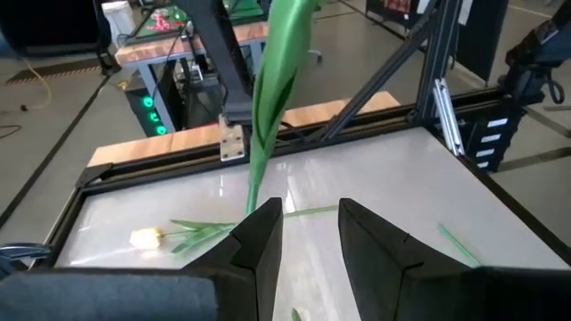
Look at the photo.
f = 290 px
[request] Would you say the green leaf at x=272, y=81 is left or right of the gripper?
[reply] left
